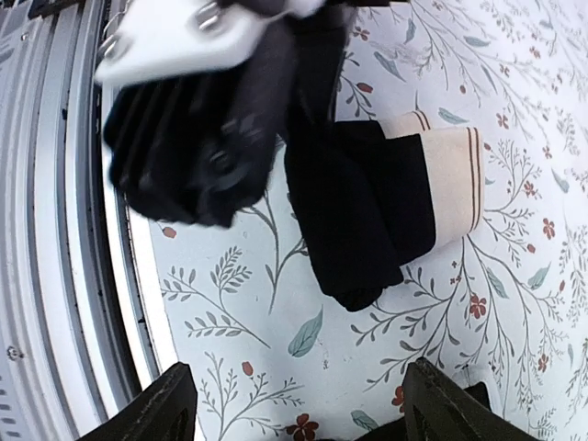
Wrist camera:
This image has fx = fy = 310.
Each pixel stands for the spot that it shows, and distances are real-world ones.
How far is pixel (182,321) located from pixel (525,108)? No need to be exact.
31 cm
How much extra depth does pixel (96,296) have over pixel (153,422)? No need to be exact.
10 cm
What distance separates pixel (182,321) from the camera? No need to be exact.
16 cm
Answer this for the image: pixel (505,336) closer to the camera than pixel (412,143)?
No
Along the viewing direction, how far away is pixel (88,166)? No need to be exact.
18 cm
